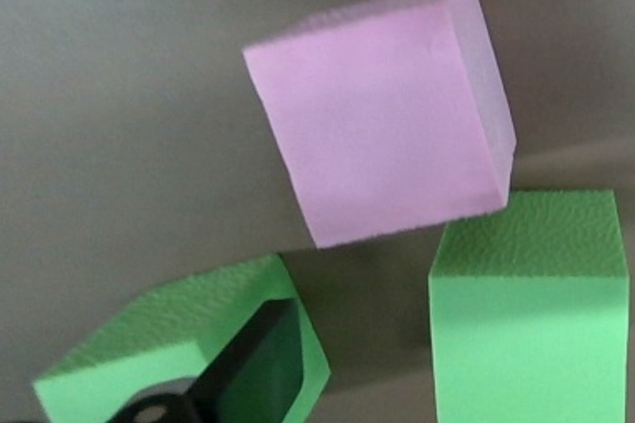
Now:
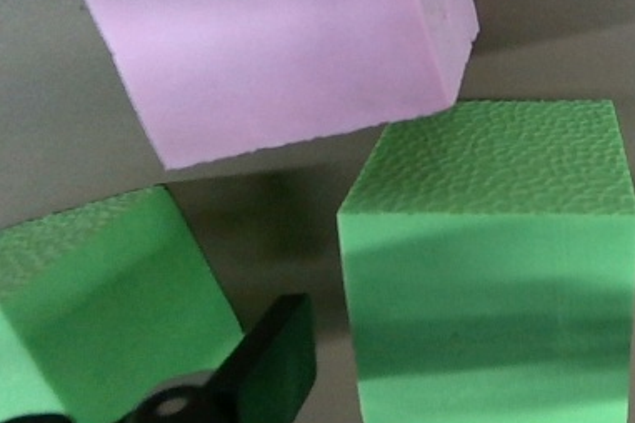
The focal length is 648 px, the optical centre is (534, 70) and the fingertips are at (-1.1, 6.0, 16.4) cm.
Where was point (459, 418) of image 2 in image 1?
out of view
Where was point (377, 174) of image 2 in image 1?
[450, 248]
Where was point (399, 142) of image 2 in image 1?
[461, 224]
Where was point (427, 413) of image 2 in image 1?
[484, 420]
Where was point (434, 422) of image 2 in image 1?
out of view
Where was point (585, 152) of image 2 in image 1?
[593, 232]
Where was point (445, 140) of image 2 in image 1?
[494, 223]
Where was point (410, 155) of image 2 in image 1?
[471, 235]
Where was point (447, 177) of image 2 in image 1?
[498, 251]
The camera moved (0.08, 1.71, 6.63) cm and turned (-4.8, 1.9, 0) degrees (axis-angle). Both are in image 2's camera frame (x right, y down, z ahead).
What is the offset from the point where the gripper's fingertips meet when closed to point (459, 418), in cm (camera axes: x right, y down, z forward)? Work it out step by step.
Match in image 1: out of view, so can't triangulate
Depth by eye ≈ 14.5 cm
Right of the camera = (x - centre x) × depth / focal length = (459 - 534) × 14.5 / 648 = -1.7 cm
Down from the camera = (y - centre y) × depth / focal length = (418 - 70) × 14.5 / 648 = 7.8 cm
From the fingertips = (right, down, depth) - fingertips = (-1.7, 7.8, 14.5) - (-1.1, 6.0, 16.4) = (-0.6, 1.8, -1.9) cm
Between the fingers? maybe
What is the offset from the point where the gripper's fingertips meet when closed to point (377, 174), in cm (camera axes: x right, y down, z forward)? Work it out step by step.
Match in image 1: (450, 248)
Lens distortion: small
With the camera's turn undone = (450, 248) rotated by (4.8, -1.9, 0) degrees = (430, 192)
Parallax in x = 430 - 377 = 53 px
Pixels from centre = 430 - 534 = -104 px
Depth = (focal length × move right - pixels from centre × move ahead) / parallax = (648 × 0.08 - (-104) × 6.63) / 53 = (51.84 - (-689.52)) / 53 = 741.36 / 53 = 14.0 cm
Right of the camera = (x - centre x) × depth / focal length = (377 - 534) × 14.0 / 648 = -3.4 cm
Down from the camera = (y - centre y) × depth / focal length = (174 - 70) × 14.0 / 648 = 2.2 cm
From the fingertips = (right, down, depth) - fingertips = (-3.4, 2.2, 14.0) - (-1.1, 6.0, 16.4) = (-2.3, -3.8, -2.4) cm
Between the fingers? no
